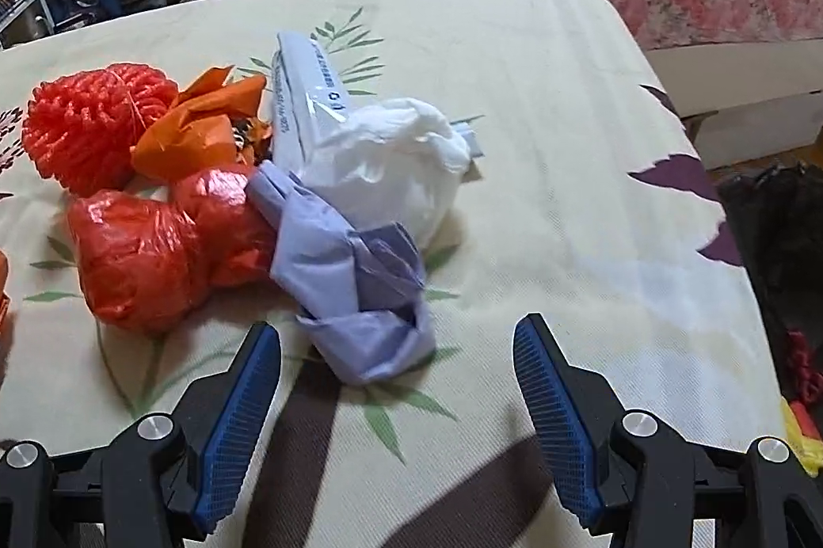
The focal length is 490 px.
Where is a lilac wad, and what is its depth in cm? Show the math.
Location: (356, 287)
Edge pixels: (289, 175), (411, 368)
Size in pixels = sqrt((411 - 289)**2 + (368 - 175)**2) = 228 px
Actual size ~ 6.6 cm
Depth = focal length * actual size / size in pixels = 490 * 6.6 / 228 = 14.2 cm
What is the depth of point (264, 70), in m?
0.260
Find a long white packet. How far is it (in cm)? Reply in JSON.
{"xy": [302, 97], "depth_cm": 19.5}
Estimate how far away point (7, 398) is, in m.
0.126
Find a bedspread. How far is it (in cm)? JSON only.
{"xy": [468, 58], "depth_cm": 25.2}
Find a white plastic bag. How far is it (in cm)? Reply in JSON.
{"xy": [389, 161], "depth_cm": 13.9}
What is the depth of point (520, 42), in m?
0.263
